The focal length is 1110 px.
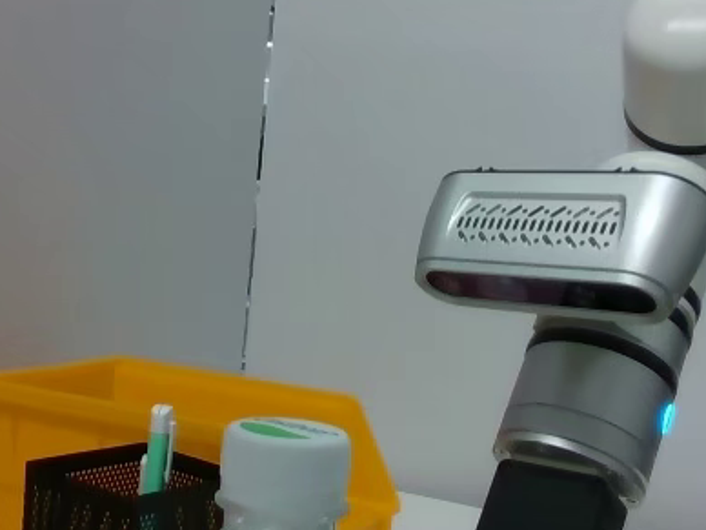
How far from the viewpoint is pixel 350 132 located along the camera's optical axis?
3.106ft

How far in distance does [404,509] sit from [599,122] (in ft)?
1.11

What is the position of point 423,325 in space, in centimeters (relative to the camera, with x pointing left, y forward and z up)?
(-5.9, 93.6, -5.1)

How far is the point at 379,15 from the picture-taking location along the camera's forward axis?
36.86 inches

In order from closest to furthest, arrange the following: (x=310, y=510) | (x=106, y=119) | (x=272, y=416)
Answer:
1. (x=310, y=510)
2. (x=272, y=416)
3. (x=106, y=119)

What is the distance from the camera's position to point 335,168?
3.121 feet

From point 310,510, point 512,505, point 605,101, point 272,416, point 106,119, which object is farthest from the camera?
point 605,101

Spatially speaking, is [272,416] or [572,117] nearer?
[272,416]

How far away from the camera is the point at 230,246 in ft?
3.07

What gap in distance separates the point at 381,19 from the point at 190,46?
0.17 meters

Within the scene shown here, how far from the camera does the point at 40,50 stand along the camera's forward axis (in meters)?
0.71

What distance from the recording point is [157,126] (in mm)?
830

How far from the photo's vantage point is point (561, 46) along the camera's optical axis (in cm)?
89.6

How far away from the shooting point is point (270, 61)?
96.5cm

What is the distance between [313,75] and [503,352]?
0.931ft

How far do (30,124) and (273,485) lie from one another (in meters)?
0.51

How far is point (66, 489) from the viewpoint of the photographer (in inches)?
18.20

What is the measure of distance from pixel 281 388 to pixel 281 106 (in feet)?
1.17

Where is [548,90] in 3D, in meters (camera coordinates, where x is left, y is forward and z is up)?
(-0.154, 0.900, 0.138)

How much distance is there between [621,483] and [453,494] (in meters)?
0.55

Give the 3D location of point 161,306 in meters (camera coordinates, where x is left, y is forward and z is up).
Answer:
(0.149, 0.853, -0.033)

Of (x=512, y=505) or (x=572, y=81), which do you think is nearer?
(x=512, y=505)

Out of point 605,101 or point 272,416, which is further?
point 605,101
